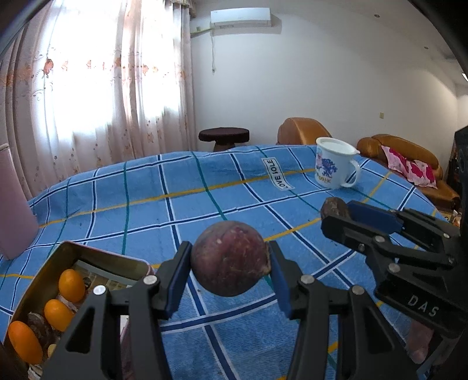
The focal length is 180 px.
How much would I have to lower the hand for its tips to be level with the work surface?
6.5 centimetres
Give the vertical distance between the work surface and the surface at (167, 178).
2.8 centimetres
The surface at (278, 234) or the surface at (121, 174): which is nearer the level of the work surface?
the surface at (278, 234)
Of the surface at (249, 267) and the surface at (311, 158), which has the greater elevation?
the surface at (249, 267)
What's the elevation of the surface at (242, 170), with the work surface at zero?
2.3 centimetres
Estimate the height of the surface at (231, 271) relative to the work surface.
8.3 centimetres
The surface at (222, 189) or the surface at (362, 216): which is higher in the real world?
the surface at (362, 216)
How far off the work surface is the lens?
16.3 centimetres
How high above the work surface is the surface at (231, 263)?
8.6 centimetres
